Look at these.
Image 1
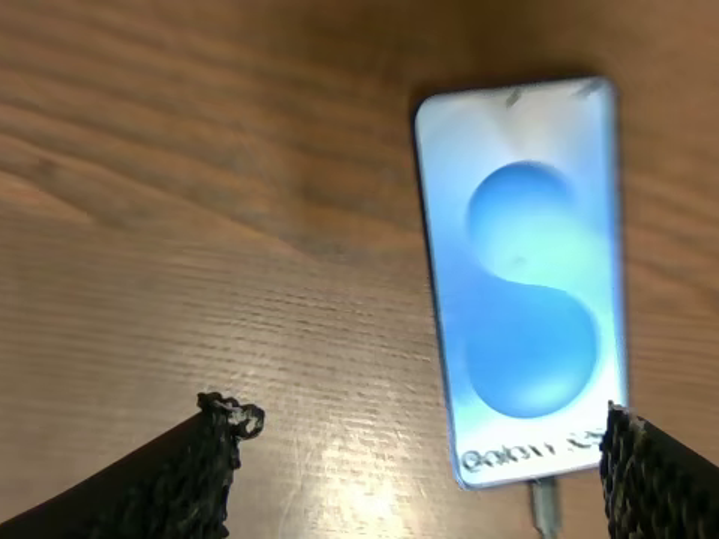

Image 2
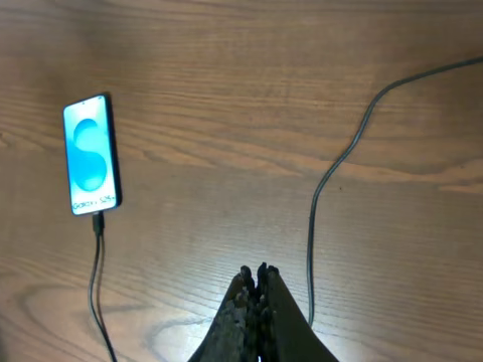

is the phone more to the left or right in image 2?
left
